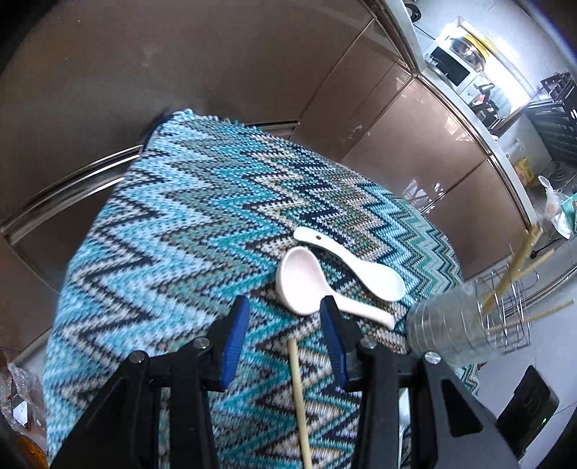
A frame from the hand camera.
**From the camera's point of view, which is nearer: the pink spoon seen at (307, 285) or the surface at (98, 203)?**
The pink spoon seen at (307, 285) is the nearer one.

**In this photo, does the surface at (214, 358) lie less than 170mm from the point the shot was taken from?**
yes

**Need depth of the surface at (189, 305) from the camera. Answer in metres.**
It's about 0.131m away.

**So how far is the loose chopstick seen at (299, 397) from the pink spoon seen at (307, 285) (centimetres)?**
Approximately 8.5cm.

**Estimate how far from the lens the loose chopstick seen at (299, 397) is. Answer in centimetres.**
Around 12.7cm.

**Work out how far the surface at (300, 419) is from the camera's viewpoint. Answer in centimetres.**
Looks like 11.8cm.

